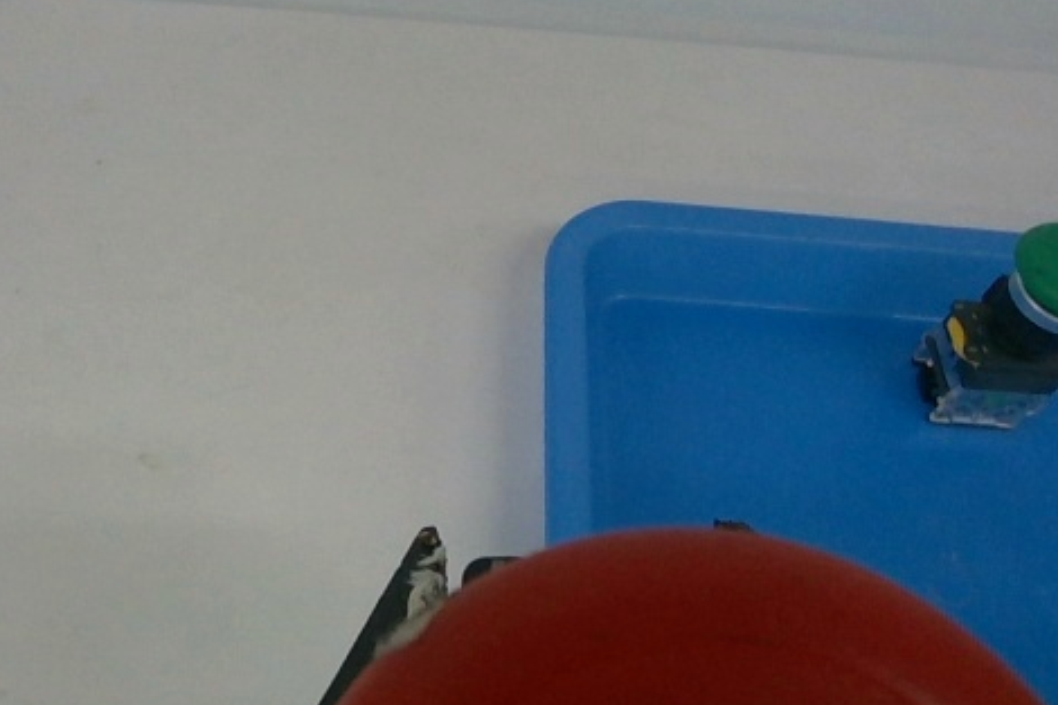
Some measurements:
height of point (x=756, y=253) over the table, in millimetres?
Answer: 27 millimeters
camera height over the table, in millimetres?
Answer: 276 millimeters
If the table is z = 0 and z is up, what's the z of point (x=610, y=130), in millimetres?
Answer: 0 millimeters
